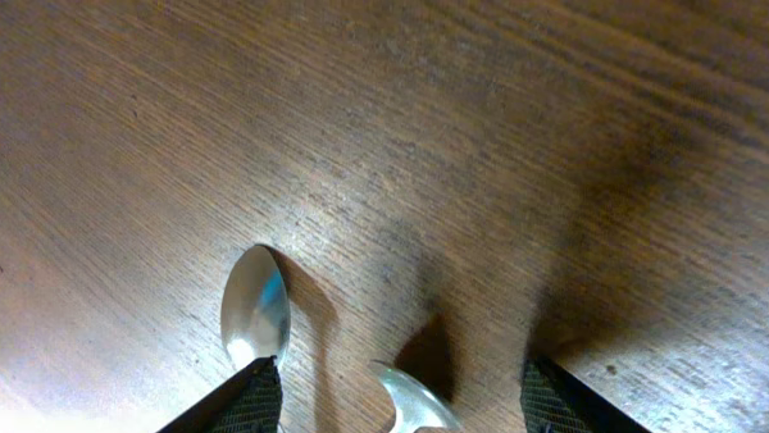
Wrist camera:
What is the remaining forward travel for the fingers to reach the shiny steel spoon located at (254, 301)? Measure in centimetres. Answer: 3 cm.
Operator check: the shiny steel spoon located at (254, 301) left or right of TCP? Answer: Left.
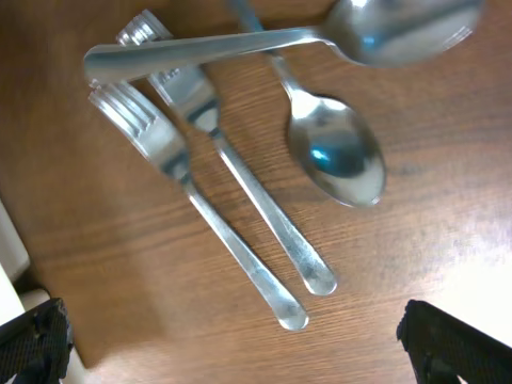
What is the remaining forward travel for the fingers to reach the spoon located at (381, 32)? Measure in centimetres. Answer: 12 cm.
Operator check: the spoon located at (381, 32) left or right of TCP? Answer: Right.
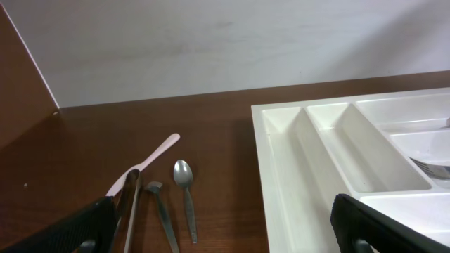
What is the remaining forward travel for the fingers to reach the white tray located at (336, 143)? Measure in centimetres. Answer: 26 cm.
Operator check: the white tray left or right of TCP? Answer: Right.
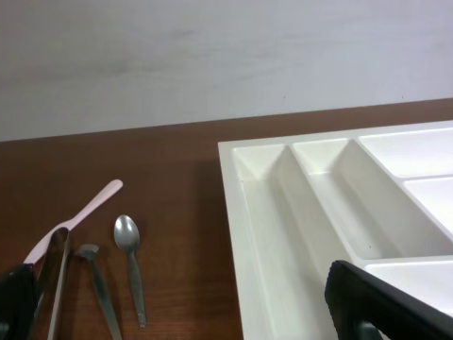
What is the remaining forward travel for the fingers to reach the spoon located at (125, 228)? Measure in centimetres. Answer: 20 cm.
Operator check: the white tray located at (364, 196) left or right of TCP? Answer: Right.
